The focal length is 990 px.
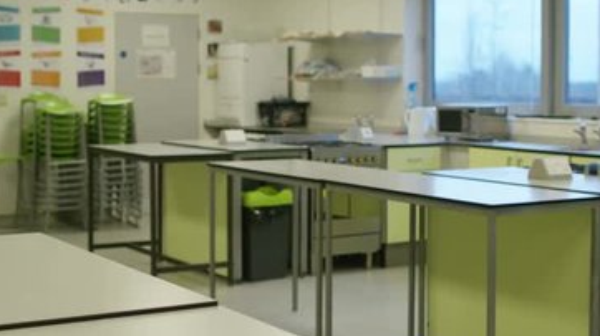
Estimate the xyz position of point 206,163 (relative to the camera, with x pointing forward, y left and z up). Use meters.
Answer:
(6.20, 0.59, 0.03)

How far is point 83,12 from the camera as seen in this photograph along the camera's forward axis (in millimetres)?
9254

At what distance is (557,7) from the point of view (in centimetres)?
744

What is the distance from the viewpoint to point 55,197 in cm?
861

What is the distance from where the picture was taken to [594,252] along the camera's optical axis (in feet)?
13.1

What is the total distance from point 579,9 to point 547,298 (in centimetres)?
368

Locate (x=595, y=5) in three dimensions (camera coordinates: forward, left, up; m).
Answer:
(7.20, -2.16, 1.19)

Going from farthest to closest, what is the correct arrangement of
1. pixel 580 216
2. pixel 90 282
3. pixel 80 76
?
pixel 80 76 → pixel 580 216 → pixel 90 282

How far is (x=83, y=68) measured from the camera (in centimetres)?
929

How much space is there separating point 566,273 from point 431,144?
3.18m

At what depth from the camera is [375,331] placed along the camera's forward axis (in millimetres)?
5313

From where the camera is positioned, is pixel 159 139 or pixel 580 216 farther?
pixel 159 139

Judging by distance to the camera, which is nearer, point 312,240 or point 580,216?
point 580,216

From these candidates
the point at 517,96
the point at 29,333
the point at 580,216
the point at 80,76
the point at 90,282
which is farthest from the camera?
the point at 80,76

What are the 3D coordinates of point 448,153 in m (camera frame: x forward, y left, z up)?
(7.38, -1.10, 0.11)

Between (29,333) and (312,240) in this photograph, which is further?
(312,240)

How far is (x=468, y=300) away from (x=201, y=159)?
7.60 feet

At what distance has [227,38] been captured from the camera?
10018mm

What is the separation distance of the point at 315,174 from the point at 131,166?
4.48 m

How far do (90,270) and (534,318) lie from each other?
2344mm

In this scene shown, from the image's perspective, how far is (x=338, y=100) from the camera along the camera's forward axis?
30.3 feet

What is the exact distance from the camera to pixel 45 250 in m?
2.93

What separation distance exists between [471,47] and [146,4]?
3.25 metres
